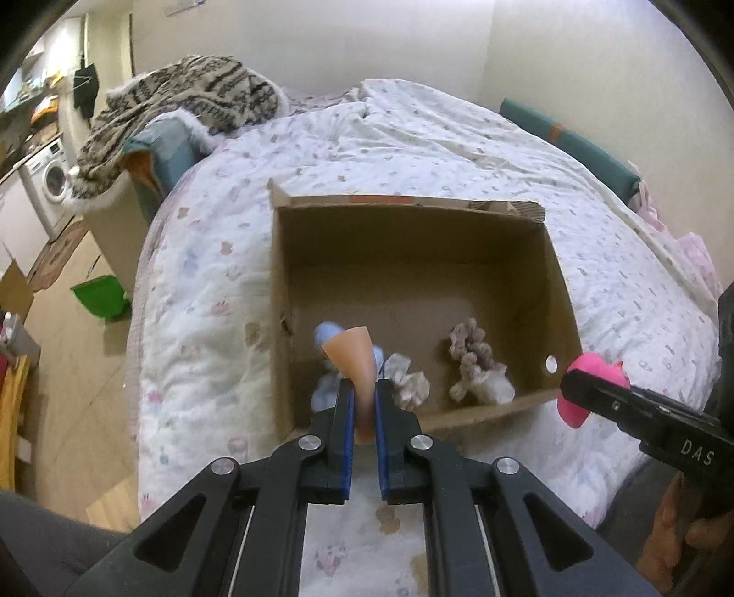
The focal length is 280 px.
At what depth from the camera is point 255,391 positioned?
0.26 m

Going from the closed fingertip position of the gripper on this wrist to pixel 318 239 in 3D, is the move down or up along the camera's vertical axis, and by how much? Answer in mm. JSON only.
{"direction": "up", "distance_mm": 105}

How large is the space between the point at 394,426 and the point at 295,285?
0.24 m

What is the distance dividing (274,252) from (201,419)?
0.572 ft

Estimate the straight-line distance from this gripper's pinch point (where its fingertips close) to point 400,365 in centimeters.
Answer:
13.7

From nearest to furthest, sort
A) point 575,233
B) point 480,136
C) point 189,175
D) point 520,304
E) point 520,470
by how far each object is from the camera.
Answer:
point 520,470 < point 520,304 < point 189,175 < point 575,233 < point 480,136

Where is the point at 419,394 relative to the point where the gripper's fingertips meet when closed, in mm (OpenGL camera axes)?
(54, -43, -127)

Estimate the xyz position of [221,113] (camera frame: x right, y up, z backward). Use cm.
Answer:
(-35.0, 49.0, -50.1)

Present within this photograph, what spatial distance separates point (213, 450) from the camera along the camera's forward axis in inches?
8.30

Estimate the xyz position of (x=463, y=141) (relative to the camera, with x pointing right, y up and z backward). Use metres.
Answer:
(0.377, 0.644, -0.875)

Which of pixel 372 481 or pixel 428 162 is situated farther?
pixel 428 162

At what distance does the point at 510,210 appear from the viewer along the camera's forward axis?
31.2 cm

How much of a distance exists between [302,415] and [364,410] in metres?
0.16

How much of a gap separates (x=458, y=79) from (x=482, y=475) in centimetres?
192.3

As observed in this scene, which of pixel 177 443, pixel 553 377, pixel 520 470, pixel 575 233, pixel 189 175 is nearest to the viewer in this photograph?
pixel 520 470

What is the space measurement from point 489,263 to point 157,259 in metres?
0.45

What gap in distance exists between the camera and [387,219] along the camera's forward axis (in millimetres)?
245

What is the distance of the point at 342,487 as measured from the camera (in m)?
0.07

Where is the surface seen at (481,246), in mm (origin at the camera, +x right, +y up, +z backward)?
(138, 76, -302)

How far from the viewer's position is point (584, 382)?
0.12m

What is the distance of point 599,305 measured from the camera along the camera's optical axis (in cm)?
36.9

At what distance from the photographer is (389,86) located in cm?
103.1

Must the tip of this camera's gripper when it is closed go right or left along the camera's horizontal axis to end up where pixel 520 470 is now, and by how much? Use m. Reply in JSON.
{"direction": "right", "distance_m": 0.043}

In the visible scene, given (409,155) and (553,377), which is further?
(409,155)

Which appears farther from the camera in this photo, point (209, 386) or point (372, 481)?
point (209, 386)

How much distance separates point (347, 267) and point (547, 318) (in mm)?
235

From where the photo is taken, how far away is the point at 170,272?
30.2 cm
